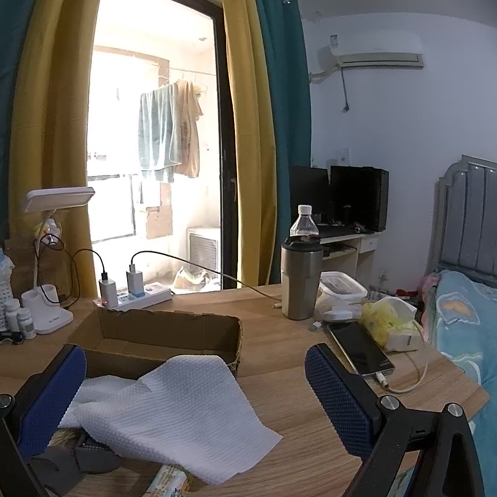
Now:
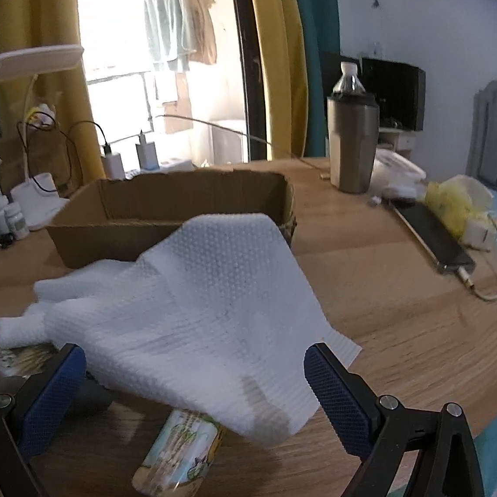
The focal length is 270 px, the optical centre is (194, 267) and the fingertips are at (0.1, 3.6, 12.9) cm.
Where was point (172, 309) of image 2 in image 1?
[156, 414]
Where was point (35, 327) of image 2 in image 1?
[68, 417]
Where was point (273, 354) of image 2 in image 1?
[217, 440]
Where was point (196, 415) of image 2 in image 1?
[175, 467]
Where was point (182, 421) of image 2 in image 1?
[167, 470]
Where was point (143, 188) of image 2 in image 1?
[134, 320]
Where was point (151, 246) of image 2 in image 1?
[145, 373]
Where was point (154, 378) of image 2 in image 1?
[152, 448]
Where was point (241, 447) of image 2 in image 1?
[199, 492]
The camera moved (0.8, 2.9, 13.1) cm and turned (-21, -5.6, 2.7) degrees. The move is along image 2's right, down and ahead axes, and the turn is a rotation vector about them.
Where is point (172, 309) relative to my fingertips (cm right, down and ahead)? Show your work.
In image 1: (156, 414)
Lens distortion: too large to triangulate
Estimated depth ~ 17.7 cm
Right of the camera = (x - centre x) * depth / focal length = (172 - 194) * 17.7 / 270 = -1.4 cm
Down from the camera = (y - centre y) * depth / focal length = (309 - 267) * 17.7 / 270 = 2.8 cm
From the fingertips = (right, down, depth) - fingertips = (-1.4, 2.8, 17.7) - (0.1, 3.6, 12.9) = (-1.5, -0.8, 4.8) cm
Would closing now pinch that exact spot? no
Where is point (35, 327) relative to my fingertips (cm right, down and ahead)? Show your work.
In image 1: (68, 417)
Lens distortion: too large to triangulate
Estimated depth ~ 17.4 cm
Right of the camera ~ -11.9 cm
Down from the camera ~ 4.5 cm
From the fingertips = (right, down, depth) - fingertips = (-11.9, 4.5, 17.4) - (0.1, 3.6, 12.9) = (-12.0, 0.9, 4.5) cm
Would closing now pinch that exact spot? no
